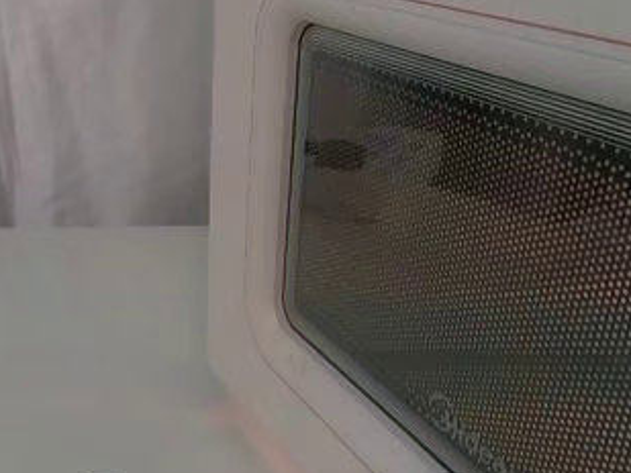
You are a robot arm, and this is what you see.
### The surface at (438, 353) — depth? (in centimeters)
26.0cm

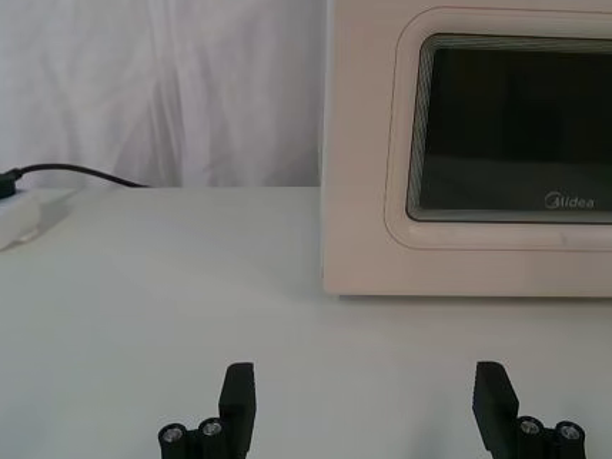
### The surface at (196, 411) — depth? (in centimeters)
32.2cm

